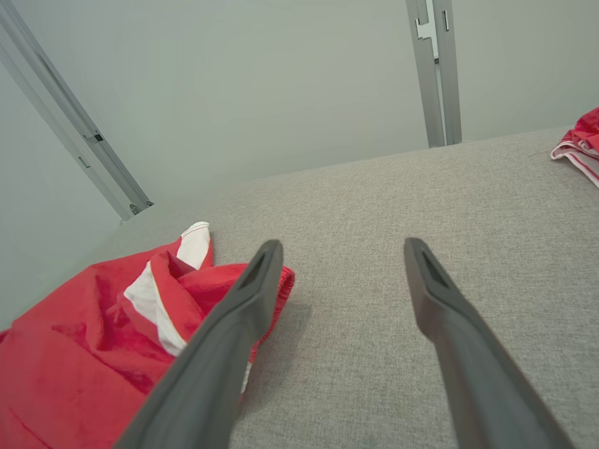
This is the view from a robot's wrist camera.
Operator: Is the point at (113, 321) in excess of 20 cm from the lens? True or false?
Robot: True
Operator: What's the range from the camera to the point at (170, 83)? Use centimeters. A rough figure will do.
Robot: About 83 cm
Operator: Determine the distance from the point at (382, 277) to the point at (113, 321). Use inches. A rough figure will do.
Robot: About 9 in
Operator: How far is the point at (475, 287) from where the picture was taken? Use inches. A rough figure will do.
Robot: About 8 in
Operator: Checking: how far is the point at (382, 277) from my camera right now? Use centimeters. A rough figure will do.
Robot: About 24 cm
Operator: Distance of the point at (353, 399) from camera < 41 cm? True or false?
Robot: True
